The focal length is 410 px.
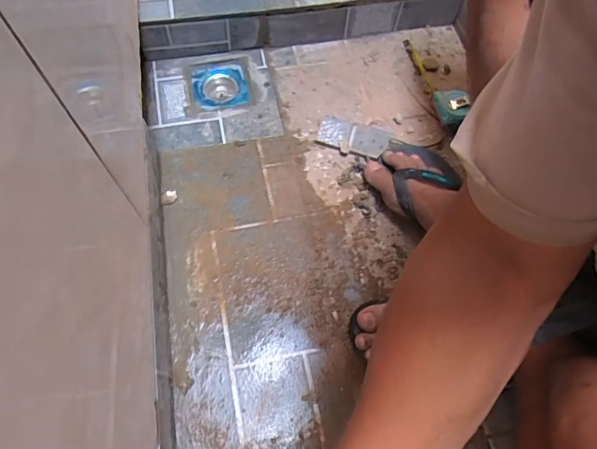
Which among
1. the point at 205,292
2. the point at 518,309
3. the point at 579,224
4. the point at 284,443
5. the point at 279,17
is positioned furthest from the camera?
the point at 279,17

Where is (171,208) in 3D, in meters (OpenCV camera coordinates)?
(-0.195, -0.025, 0.637)

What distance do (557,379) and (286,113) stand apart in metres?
0.567

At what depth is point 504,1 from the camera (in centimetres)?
46.3

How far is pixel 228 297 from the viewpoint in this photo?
582 millimetres

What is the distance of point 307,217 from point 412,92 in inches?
12.76

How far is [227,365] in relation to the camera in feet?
1.795

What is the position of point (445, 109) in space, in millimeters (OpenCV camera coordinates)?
(252, -196, 708)

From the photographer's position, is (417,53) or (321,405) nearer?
(321,405)

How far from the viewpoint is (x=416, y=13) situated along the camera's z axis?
0.798 metres

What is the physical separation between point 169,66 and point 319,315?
52.0 cm

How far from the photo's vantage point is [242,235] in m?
0.630

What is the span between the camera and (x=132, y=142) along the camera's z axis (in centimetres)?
68.1

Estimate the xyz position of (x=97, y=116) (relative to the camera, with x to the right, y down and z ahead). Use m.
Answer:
(-0.346, -0.186, 0.714)

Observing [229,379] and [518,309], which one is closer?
[518,309]

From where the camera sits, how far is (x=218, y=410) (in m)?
0.525

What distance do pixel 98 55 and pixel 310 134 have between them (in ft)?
1.286

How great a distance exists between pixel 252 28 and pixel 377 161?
13.27 inches

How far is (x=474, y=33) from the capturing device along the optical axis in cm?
50.9

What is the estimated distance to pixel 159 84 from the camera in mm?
735

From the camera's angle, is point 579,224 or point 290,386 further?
point 290,386

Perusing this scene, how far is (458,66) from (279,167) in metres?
0.407

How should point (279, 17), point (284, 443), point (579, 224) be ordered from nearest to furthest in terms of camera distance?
point (579, 224), point (284, 443), point (279, 17)
